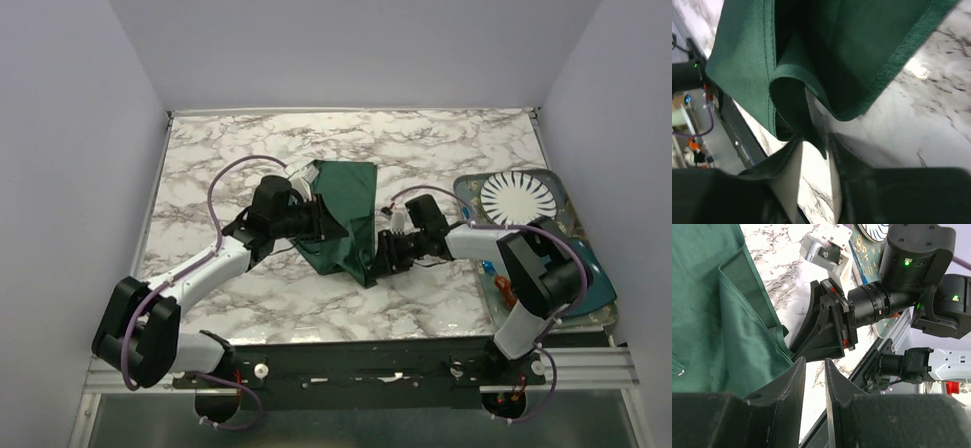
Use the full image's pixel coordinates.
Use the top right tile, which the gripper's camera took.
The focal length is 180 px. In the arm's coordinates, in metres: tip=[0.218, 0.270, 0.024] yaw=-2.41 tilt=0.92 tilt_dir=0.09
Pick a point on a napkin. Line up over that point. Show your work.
Napkin: at (826, 56)
Going straight down, the gripper lands at: (815, 137)
Offset right in the image: about 0.005 m
Offset up in the image: about 0.063 m
Image right, in the arm's axes = (cos(yaw), sin(yaw)) = (cos(-2.41), sin(-2.41)) = (-0.744, -0.668)
Image up, in the arm's axes = (-sin(yaw), cos(yaw)) = (0.668, -0.744)
Move = offset right * image right + offset up * image up = 0.005 * (-0.744, -0.668) + 0.063 * (0.668, -0.744) = (0.038, -0.050) m
Target = tip + move = (0.218, 0.270) + (0.038, -0.050) = (0.256, 0.220) m
Length of the move = sqrt(0.038^2 + (-0.050)^2) = 0.063 m
Lined up to begin with (within 0.02 m)? 0.063 >= 0.02, so no
